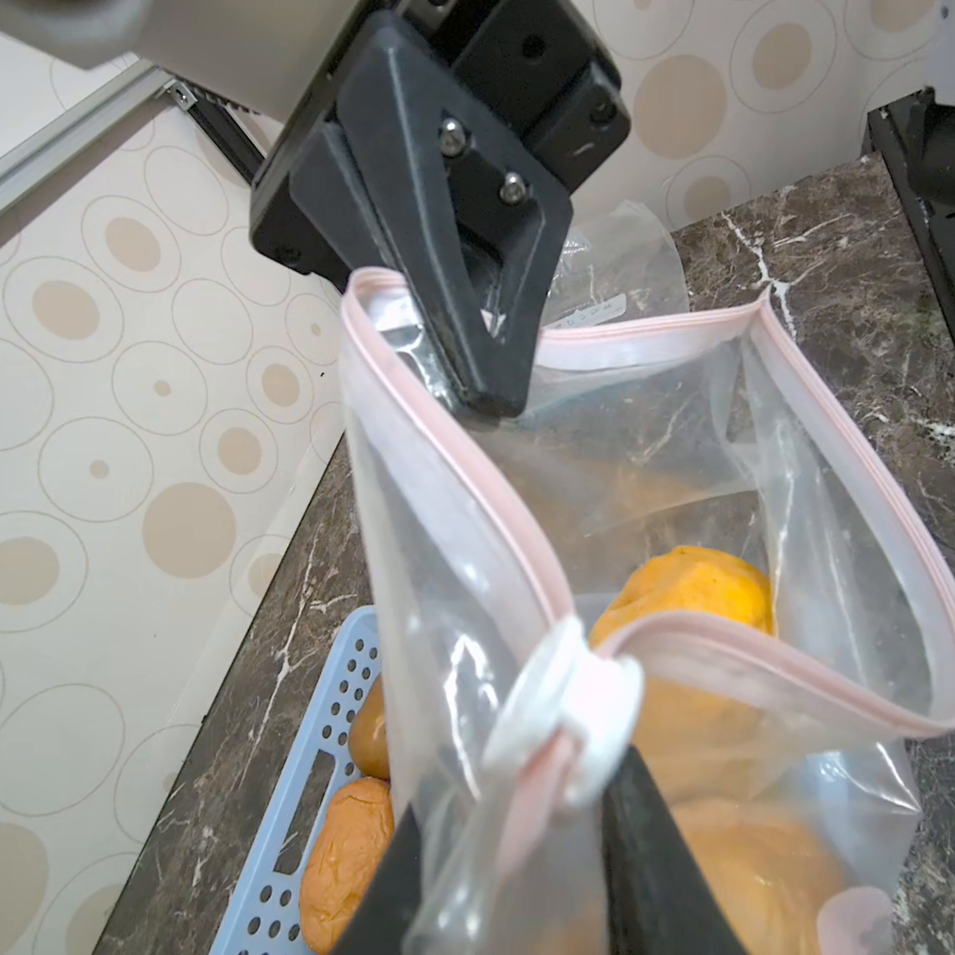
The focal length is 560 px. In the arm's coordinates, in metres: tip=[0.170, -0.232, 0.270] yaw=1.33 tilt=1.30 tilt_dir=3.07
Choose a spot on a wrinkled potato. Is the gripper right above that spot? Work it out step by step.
Wrinkled potato: pixel (360, 824)
Spot straight below the gripper: (835, 943)
Gap right in the image ≈ -0.252 m
Gap up in the image ≈ 0.064 m
Image right, in the arm's axes = (cos(yaw), sin(yaw)) = (cos(1.33), sin(1.33)) = (0.238, 0.971)
Image up, in the arm's axes = (-sin(yaw), cos(yaw)) = (-0.971, 0.238)
Move = gap right * image right + gap up * image up = -0.252 * (0.238, 0.971) + 0.064 * (-0.971, 0.238) = (-0.122, -0.229) m
New position = tip + move = (0.170, -0.232) + (-0.122, -0.229) = (0.048, -0.461) m
Distance to move = sqrt((-0.122)^2 + (-0.229)^2) = 0.259 m
Lined up (within 0.02 m)? 0.259 >= 0.02, so no
